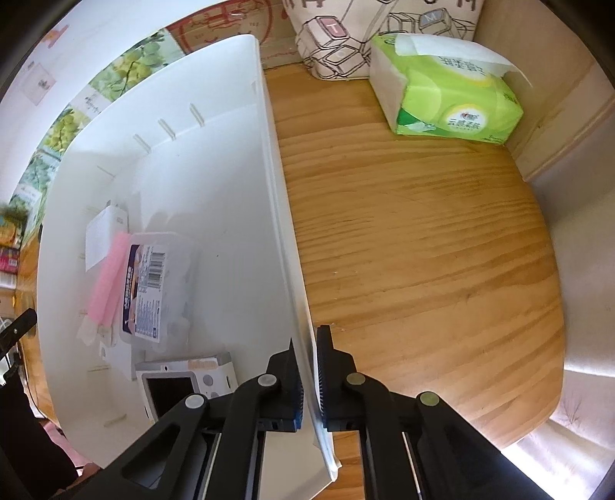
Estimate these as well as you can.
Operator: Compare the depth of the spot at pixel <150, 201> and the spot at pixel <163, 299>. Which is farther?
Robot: spot at pixel <150, 201>
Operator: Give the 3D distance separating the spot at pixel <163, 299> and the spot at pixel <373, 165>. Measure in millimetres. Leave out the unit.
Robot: 193
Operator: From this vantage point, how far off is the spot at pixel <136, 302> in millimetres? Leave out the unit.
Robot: 143
